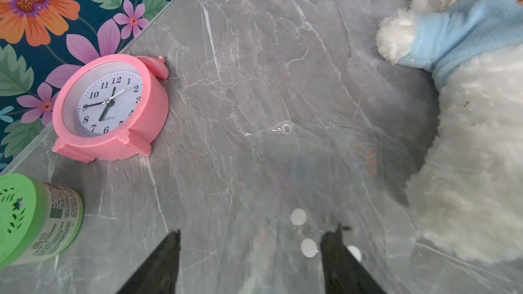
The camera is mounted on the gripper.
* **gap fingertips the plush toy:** 22.3 cm.
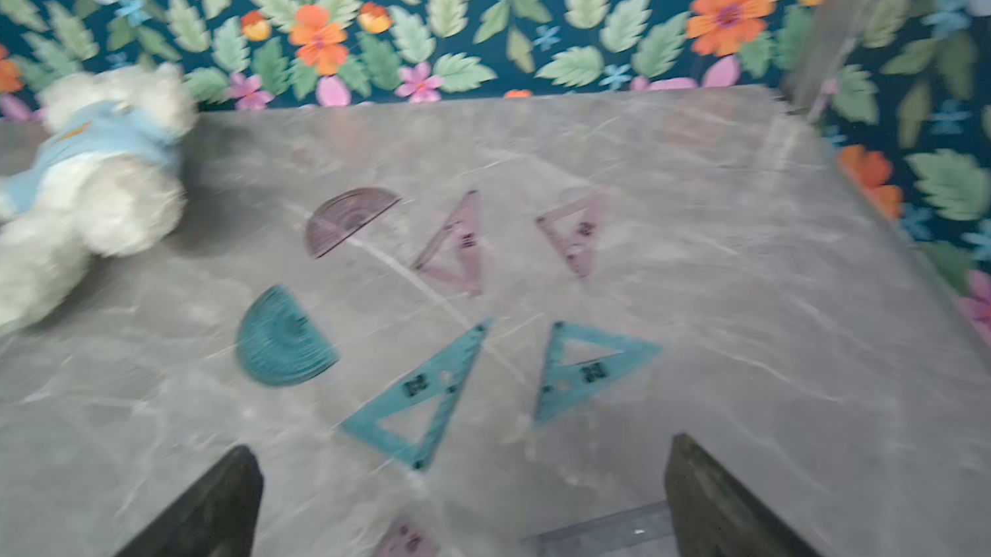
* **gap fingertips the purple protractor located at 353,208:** 36.7 cm.
